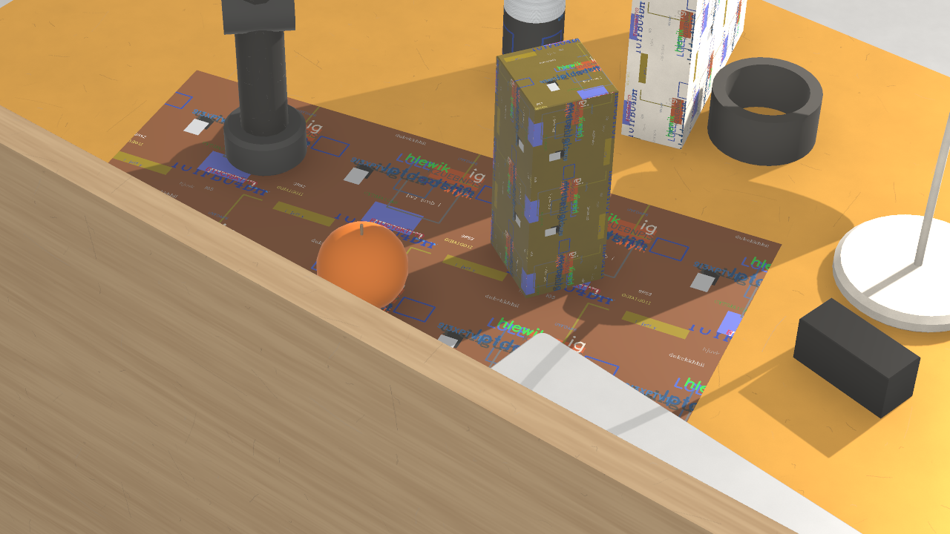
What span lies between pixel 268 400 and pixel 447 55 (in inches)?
42.04

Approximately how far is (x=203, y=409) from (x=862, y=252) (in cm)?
89.0

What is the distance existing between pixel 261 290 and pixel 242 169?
3.097 ft

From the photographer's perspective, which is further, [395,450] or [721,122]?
[721,122]

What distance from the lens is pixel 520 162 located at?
164.7cm

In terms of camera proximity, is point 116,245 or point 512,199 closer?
point 116,245

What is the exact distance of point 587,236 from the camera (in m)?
1.697

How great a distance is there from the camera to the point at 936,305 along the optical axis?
169.4cm

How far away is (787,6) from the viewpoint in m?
3.434

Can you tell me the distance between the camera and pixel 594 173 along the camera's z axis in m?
1.655

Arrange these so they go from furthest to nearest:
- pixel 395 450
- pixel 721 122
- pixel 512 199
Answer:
pixel 721 122 → pixel 512 199 → pixel 395 450

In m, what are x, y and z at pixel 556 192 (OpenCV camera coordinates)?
(0.064, -0.059, 1.652)

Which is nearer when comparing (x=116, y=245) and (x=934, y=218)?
(x=116, y=245)

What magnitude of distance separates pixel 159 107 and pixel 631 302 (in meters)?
0.488

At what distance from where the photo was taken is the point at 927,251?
174.4cm

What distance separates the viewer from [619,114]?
1.908 m

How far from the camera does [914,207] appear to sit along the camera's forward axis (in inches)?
71.50

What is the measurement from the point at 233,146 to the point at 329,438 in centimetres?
92.3

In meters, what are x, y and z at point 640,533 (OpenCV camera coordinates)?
(0.065, 0.105, 0.821)

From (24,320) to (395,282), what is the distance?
2.131ft

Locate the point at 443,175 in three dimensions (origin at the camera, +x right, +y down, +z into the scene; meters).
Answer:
(-0.028, -0.081, 1.836)

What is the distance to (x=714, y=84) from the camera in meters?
1.864

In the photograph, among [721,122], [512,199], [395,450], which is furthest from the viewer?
[721,122]
